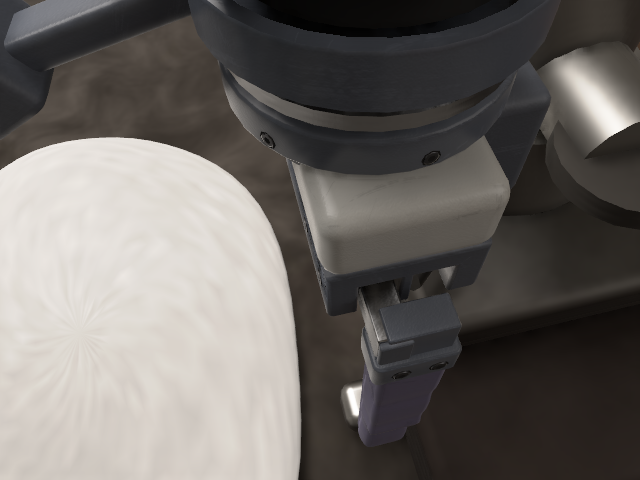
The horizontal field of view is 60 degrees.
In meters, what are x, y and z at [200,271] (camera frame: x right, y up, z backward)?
(-0.079, -0.021, -0.366)

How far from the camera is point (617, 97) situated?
0.200 metres

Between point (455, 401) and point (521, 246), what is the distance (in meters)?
0.084

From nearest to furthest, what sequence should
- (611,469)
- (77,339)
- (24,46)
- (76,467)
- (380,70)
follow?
1. (380,70)
2. (24,46)
3. (611,469)
4. (76,467)
5. (77,339)

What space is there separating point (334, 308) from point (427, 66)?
66mm

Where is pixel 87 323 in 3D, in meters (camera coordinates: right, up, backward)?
(-0.143, -0.051, -0.340)

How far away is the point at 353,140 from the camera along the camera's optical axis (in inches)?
3.94

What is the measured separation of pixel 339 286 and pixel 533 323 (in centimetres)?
18.2

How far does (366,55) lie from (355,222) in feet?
0.111

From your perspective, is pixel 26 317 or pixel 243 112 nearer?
pixel 243 112

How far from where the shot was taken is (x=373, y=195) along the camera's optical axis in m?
0.106

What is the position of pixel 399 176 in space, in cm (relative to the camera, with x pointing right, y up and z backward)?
(1.6, 1.2, -10.9)

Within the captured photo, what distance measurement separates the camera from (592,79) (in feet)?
0.681

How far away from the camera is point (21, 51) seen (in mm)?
103

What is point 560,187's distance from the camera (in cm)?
21.0

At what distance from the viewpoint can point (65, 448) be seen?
0.301m

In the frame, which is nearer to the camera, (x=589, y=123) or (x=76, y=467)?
(x=589, y=123)

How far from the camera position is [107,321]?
0.341 m

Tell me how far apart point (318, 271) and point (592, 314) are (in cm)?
20.7

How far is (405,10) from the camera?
8.2 centimetres

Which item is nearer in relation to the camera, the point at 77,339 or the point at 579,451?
the point at 579,451

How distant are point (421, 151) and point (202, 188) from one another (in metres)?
0.325

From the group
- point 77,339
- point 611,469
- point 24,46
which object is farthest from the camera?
point 77,339
